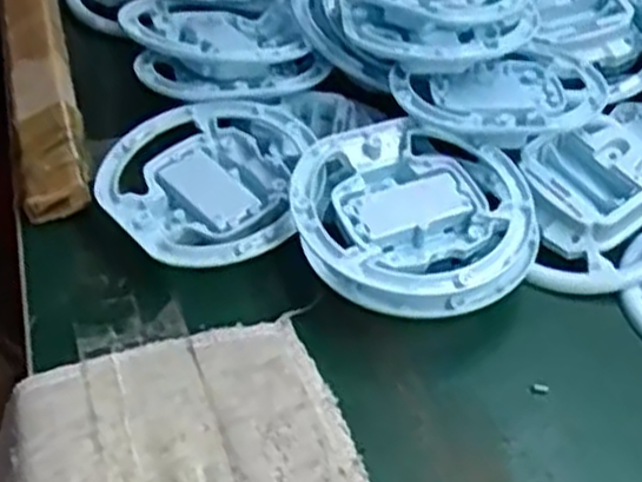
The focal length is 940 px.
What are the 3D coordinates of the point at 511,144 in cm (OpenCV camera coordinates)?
(9.3, -4.7, 45.4)

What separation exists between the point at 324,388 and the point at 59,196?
0.168m

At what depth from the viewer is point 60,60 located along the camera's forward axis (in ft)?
1.767

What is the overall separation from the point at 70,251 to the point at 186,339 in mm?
92

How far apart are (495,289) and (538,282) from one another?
31 millimetres

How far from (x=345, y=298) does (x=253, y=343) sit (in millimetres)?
44

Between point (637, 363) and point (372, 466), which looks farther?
point (637, 363)

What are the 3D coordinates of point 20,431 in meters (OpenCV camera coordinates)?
(-0.115, 0.073, 0.367)

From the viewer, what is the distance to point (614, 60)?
51.3cm

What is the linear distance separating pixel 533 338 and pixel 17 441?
0.216 meters

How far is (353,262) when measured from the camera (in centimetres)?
39.4

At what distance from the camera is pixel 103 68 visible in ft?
1.749

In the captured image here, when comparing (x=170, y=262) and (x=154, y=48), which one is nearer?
(x=170, y=262)

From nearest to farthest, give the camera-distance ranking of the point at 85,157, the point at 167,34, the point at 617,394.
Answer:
the point at 617,394 < the point at 85,157 < the point at 167,34

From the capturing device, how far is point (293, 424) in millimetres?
364

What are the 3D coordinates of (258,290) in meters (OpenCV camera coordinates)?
(-0.027, 0.022, 0.415)

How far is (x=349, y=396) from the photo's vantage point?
381 millimetres

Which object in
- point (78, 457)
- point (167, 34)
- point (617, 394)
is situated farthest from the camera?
point (167, 34)

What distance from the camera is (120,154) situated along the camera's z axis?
0.467 metres

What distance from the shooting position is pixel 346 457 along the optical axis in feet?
1.166

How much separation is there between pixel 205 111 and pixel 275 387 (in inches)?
6.73

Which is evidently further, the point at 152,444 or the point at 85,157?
the point at 85,157

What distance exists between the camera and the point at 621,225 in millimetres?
430
